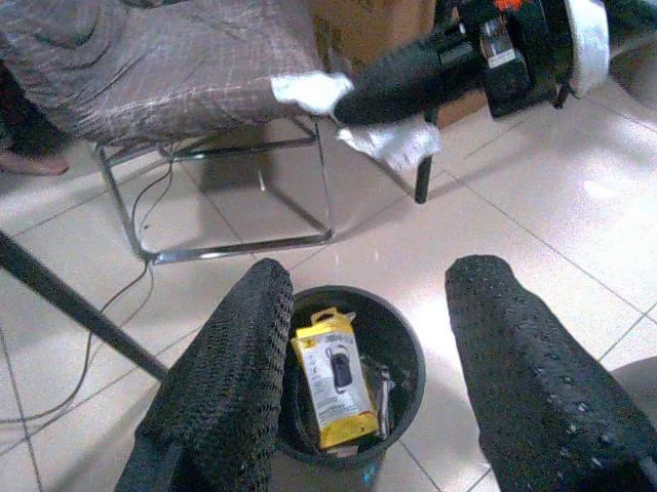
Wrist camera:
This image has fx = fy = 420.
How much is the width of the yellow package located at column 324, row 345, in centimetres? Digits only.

8.5

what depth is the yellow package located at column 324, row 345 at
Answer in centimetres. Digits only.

65.0

